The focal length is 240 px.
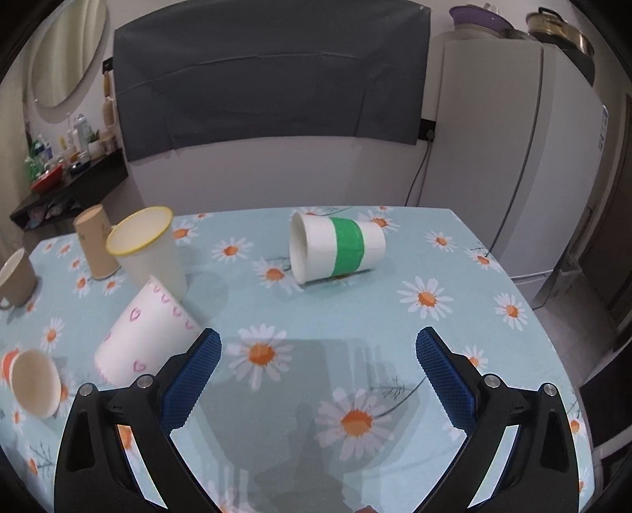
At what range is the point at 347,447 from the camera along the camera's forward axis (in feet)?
0.46

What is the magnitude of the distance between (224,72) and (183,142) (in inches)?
11.55

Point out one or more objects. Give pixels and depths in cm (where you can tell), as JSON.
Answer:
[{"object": "green-banded cup", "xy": [336, 246], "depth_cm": 22.7}, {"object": "white fridge", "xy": [514, 157]}, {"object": "yellow-rimmed cup", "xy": [148, 248], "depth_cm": 16.9}]

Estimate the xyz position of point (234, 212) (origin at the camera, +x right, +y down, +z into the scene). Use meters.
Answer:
(-0.131, -0.081, 0.372)

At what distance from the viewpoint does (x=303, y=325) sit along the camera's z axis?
222 millimetres

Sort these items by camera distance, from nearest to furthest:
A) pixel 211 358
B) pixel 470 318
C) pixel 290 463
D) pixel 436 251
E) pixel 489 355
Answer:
pixel 211 358
pixel 290 463
pixel 489 355
pixel 470 318
pixel 436 251

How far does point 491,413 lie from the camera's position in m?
0.05

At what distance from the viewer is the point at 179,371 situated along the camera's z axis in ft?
0.24

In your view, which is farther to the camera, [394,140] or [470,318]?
[394,140]

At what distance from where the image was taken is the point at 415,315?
0.765 ft

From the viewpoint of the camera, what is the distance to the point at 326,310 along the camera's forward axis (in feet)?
0.78

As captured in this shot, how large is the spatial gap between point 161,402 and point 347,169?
913 millimetres

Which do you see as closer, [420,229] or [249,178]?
[420,229]

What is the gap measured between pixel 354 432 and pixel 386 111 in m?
0.91

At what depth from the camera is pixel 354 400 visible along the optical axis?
0.17 metres

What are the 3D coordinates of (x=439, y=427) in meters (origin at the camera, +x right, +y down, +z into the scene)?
(0.101, 0.134, 0.145)

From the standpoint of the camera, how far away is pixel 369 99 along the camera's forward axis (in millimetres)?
688

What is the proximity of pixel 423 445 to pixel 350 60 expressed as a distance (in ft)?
3.06
